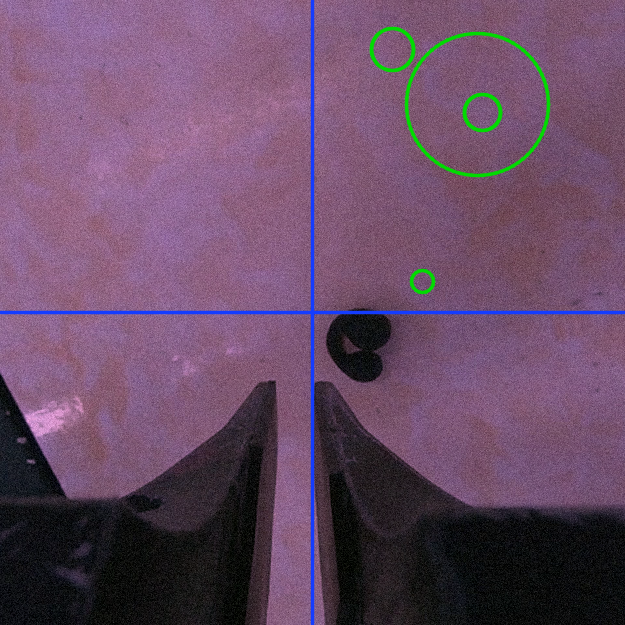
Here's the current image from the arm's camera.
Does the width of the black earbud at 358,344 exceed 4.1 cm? no
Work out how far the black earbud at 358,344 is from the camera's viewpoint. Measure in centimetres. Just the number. 20.1
